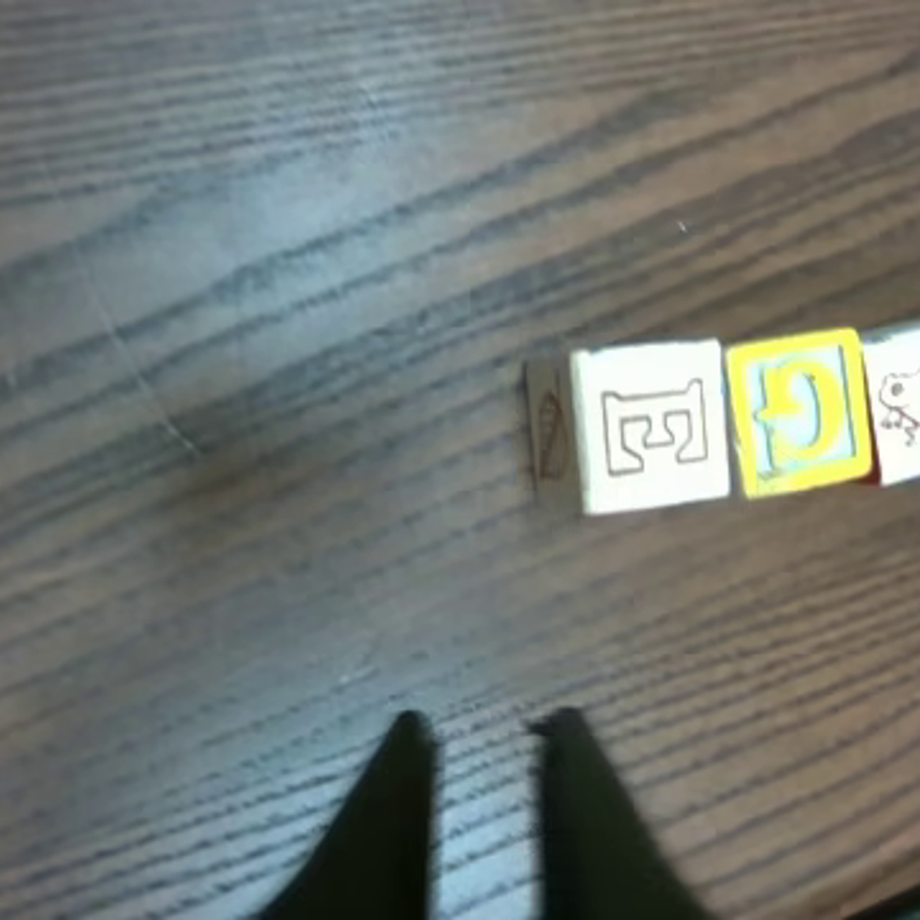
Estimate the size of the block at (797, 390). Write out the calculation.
True span ≈ 2.8 cm
Opposite edges: (790, 339), (810, 486)
Span in pixels = sqrt((810 - 790)^2 + (486 - 339)^2) = 148 px
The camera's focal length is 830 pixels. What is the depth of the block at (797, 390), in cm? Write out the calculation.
Depth = focal length * true span / span in pixels = 830 * 2.8 / 148 = 15.7 cm
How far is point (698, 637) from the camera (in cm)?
19.0
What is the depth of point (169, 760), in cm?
16.4
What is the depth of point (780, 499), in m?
0.193
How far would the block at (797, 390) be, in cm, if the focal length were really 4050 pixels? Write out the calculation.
Depth = focal length * true span / span in pixels = 4050 * 2.8 / 148 = 76.6 cm
